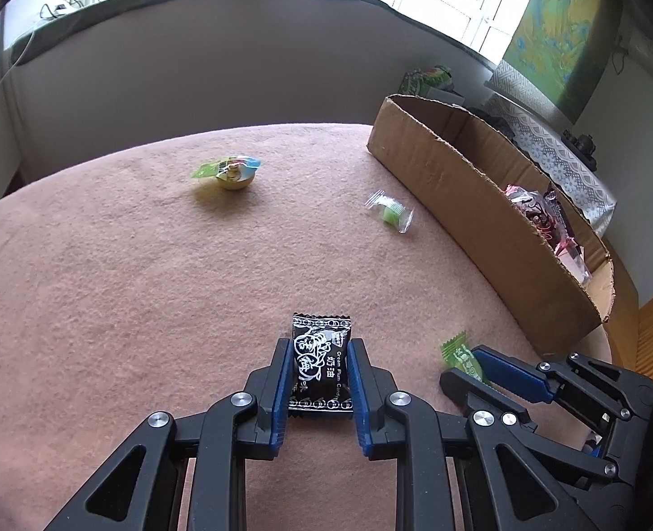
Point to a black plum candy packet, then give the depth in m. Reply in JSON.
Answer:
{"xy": [321, 366], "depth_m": 0.115}

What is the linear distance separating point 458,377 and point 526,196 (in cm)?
13.7

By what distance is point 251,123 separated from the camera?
25.64 inches

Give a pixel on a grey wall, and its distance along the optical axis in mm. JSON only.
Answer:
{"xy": [191, 88], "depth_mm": 487}

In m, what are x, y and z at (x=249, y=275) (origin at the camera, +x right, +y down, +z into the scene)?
(-0.042, 0.005, 0.149)

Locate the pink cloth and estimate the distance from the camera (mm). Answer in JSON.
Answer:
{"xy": [123, 291], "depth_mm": 123}

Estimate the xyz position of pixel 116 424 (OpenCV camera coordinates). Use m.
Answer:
(-0.096, 0.072, 0.083)

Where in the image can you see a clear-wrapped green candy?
[390,211]

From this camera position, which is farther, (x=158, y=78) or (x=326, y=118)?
(x=326, y=118)

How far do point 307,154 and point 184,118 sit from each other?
518 millimetres

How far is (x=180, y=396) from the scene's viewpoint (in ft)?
0.336

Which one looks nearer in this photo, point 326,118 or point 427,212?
point 427,212

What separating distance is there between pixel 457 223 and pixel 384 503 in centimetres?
19.4

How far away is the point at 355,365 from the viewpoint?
0.100 meters

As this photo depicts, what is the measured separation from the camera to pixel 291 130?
0.834 ft

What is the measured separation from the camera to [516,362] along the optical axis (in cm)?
12.2

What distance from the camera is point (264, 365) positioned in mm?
122

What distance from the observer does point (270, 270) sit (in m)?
0.154

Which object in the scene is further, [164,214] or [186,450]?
[164,214]

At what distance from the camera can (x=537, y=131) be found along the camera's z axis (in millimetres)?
773

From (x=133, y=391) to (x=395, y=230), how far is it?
194mm

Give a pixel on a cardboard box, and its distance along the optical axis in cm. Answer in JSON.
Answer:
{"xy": [473, 196], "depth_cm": 17.2}

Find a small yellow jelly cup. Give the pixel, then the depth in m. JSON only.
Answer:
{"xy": [234, 173], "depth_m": 0.170}
